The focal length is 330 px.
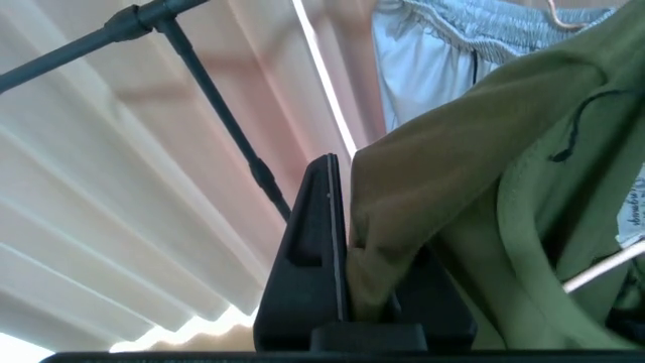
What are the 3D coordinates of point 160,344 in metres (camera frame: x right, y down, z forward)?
(-0.677, 0.695, 1.390)

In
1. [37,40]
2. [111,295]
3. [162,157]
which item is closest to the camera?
[37,40]

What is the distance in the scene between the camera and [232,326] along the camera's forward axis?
1.318 meters

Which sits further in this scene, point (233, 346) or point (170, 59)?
point (233, 346)

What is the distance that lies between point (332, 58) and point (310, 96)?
0.082 m

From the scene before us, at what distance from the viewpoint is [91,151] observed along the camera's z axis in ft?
2.210

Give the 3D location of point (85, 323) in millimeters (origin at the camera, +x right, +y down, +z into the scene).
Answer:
(-922, 559, 1283)

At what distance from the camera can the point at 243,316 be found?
1.286m

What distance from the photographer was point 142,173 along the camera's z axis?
72.6 centimetres

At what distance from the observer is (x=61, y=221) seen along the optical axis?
0.819m

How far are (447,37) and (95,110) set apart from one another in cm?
61.3

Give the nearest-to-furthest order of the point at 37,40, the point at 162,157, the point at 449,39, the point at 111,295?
the point at 449,39
the point at 37,40
the point at 162,157
the point at 111,295

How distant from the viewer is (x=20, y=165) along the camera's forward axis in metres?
0.687

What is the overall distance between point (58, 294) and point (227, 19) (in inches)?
44.76

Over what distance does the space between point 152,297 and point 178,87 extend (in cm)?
85.7

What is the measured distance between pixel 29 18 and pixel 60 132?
224mm

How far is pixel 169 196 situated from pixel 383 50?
1.949 ft

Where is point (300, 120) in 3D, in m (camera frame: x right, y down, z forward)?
(-0.039, -0.123, 0.668)

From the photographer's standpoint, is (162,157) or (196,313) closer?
(162,157)

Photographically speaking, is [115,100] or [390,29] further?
[115,100]

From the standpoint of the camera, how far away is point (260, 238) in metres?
0.944

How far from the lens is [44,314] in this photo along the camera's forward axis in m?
1.209

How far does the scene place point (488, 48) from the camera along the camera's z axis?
31.9cm
